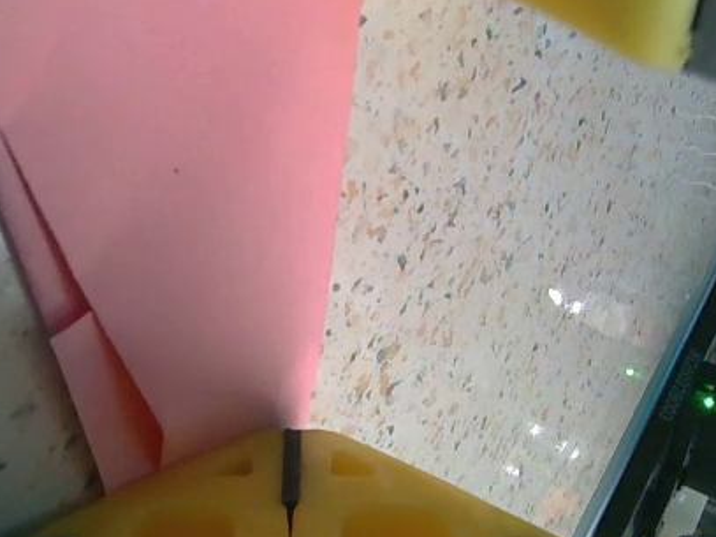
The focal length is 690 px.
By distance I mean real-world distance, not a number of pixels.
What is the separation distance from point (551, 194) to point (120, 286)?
4.49 inches

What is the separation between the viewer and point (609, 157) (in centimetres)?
18.3

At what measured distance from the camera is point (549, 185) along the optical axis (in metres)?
0.154

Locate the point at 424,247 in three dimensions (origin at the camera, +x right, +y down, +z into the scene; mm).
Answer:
(11, -4, 115)

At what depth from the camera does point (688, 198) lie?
0.281 metres

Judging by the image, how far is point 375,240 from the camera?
0.335 feet

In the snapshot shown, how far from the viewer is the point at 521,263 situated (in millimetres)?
154

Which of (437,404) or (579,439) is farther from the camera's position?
(579,439)

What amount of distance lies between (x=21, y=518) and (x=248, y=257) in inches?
1.38

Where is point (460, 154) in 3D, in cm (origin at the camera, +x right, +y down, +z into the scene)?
(1.7, -1.9, 11.5)

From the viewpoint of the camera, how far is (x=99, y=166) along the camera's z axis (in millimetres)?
59

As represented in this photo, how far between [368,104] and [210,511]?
5.3 cm

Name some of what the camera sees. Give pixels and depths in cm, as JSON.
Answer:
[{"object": "paper", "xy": [194, 131], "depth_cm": 6.6}]

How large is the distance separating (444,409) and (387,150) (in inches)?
2.58

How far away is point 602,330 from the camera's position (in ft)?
0.759

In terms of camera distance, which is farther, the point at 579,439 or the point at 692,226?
the point at 692,226

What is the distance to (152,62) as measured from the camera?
60 mm

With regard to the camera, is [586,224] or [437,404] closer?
[437,404]
